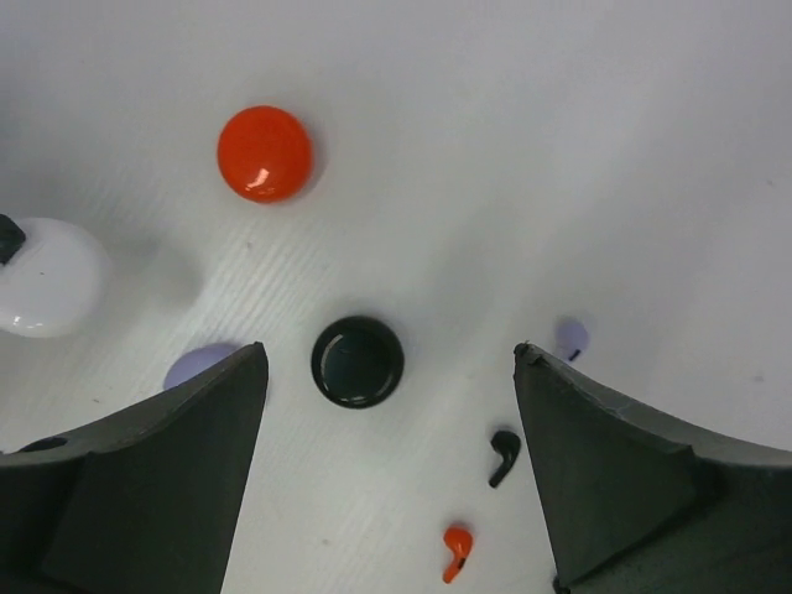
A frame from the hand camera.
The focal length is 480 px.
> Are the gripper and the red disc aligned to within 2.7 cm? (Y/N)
N
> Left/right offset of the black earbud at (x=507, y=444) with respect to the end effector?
6.2 cm right
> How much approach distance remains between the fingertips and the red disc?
About 12.4 cm
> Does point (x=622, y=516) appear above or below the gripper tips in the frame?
Below
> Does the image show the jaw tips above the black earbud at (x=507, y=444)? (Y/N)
Y
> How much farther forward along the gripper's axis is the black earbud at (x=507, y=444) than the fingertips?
About 2.0 cm
